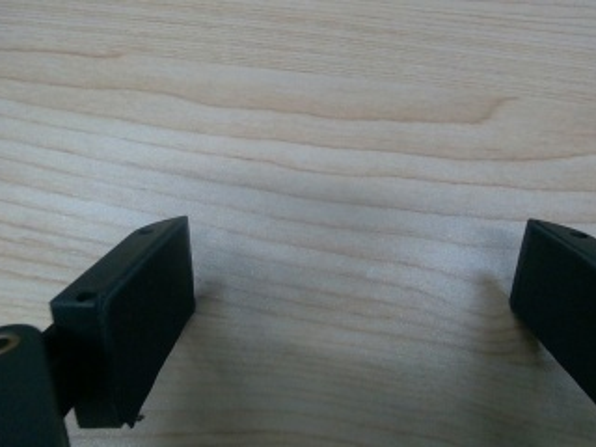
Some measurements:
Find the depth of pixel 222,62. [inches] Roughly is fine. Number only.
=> 5
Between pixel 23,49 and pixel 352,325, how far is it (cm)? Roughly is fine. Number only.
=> 15
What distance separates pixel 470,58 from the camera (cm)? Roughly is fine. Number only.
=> 14
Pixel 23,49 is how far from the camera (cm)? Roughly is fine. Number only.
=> 15
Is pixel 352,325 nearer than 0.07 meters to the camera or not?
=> No
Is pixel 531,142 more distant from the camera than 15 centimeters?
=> No
